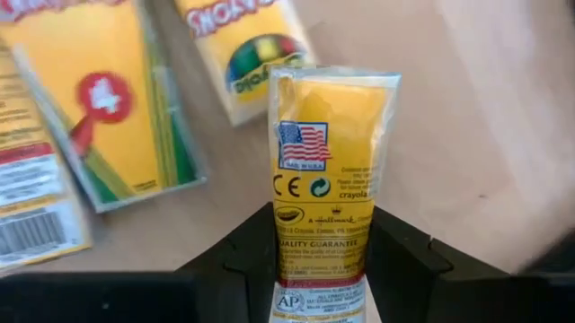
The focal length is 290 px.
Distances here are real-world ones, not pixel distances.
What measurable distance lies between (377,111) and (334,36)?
53 mm

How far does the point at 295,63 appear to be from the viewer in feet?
0.314

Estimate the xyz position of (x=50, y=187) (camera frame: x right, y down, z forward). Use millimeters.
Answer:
(-73, 8, 89)

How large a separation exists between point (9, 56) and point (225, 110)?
0.063 m

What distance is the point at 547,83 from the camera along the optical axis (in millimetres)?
131

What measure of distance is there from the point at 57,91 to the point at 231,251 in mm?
71

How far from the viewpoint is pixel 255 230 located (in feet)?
0.262

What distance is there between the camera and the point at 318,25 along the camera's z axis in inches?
4.35

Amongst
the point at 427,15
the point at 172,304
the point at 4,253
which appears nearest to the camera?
the point at 172,304

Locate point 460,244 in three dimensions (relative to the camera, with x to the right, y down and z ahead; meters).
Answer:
(0.078, 0.037, 0.132)

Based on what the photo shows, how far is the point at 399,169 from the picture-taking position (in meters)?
0.123

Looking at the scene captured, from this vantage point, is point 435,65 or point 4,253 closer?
point 4,253

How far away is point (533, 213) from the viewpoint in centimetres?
13.7

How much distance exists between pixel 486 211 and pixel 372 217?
0.079 m

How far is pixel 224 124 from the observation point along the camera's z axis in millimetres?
109

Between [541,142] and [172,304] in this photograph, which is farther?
[541,142]

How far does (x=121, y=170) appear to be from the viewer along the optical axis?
91mm

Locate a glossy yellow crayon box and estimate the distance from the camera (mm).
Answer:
(328,179), 77 mm
